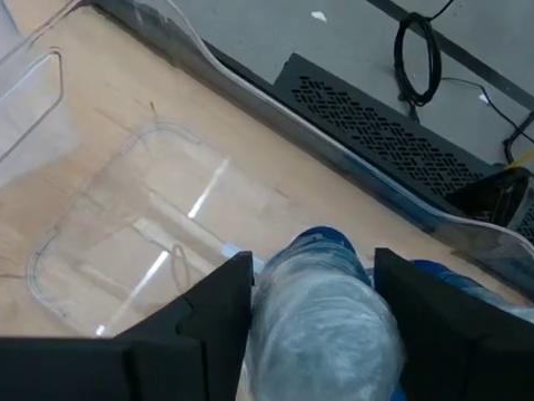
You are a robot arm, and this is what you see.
The gap between the jaw tips and the bottle at pixel x=327, y=323 is about 3.9 cm.
